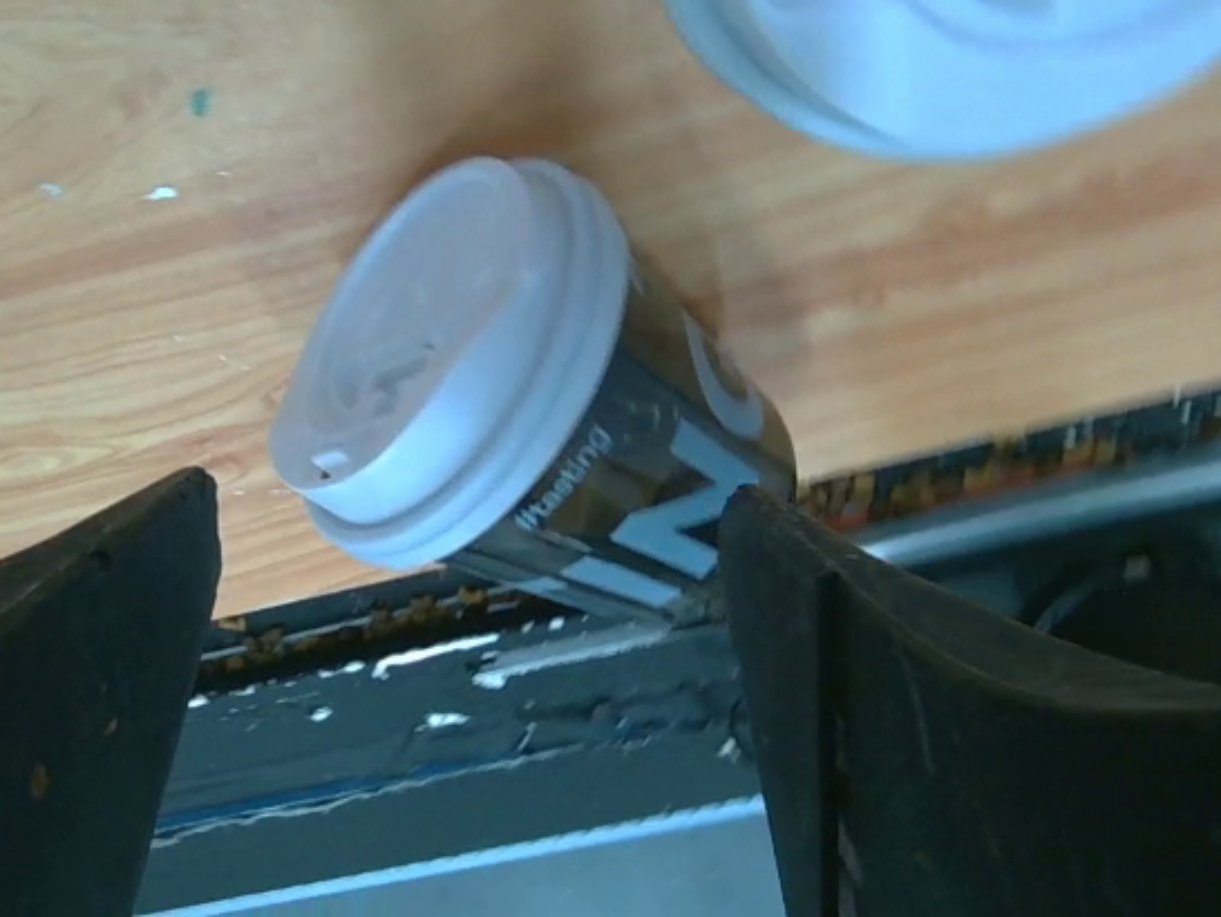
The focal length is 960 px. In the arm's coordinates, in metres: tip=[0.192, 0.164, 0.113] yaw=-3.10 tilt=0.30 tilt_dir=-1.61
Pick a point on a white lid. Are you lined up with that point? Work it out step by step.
White lid: at (412, 325)
Going straight down, the gripper lands at: (468, 423)
Gap right in the picture ≈ -0.012 m
Gap up in the picture ≈ -0.002 m
Picture right, in the arm's axes = (cos(yaw), sin(yaw)) = (cos(-3.10), sin(-3.10)) = (-0.999, -0.042)
Picture up, in the arm's axes = (-sin(yaw), cos(yaw)) = (0.042, -0.999)
Move = gap right × picture right + gap up × picture up = -0.012 × (-0.999, -0.042) + (-0.002) × (0.042, -0.999) = (0.012, 0.003) m
New position = tip + move = (0.192, 0.164) + (0.012, 0.003) = (0.204, 0.167) m
Distance to move = √(0.012² + 0.003²) = 0.012 m
Lined up (within 0.02 m)? 0.012 < 0.02, so yes
